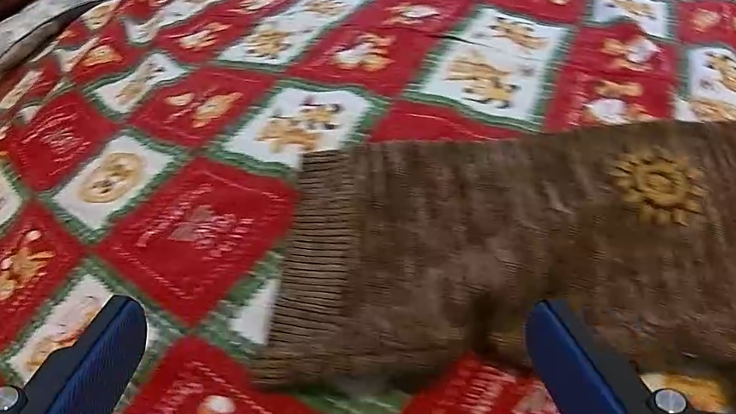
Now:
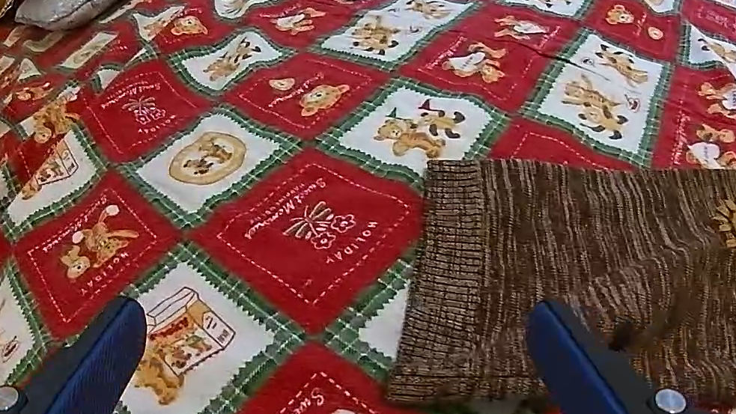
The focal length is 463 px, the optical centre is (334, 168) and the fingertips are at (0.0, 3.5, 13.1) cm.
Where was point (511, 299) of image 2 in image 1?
[376, 279]
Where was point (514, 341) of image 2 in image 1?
[379, 320]
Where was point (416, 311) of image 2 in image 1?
[282, 299]
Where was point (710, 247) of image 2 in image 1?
[606, 205]
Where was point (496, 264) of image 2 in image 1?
[362, 246]
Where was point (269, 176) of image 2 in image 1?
[162, 187]
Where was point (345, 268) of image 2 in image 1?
[222, 264]
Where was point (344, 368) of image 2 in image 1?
[217, 357]
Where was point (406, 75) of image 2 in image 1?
[294, 75]
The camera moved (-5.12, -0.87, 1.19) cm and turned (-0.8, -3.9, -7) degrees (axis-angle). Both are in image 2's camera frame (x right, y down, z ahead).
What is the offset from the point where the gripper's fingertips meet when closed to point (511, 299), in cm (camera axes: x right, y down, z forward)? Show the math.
In image 1: (376, 279)
Lens distortion: too large to triangulate
Depth by eye ~ 18.8 cm
Right of the camera ~ 7.8 cm
Down from the camera ~ 5.8 cm
Offset = (right, down, depth) - fingertips = (7.8, 5.8, 18.8) - (0.0, 3.5, 13.1) = (7.8, 2.3, 5.7) cm
Between the fingers? no
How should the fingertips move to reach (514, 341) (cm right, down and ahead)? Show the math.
In image 1: (379, 320)
Lens distortion: too large to triangulate
Depth by eye ~ 15.9 cm
Right of the camera ~ 6.9 cm
Down from the camera ~ 6.6 cm
Offset = (right, down, depth) - fingertips = (6.9, 6.6, 15.9) - (0.0, 3.5, 13.1) = (6.9, 3.1, 2.8) cm
Between the fingers? no
